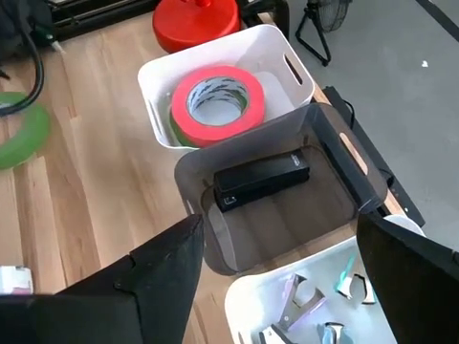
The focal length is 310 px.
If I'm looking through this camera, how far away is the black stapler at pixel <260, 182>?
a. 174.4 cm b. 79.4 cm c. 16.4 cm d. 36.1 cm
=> d
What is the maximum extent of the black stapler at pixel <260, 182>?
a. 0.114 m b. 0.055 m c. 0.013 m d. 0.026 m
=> a
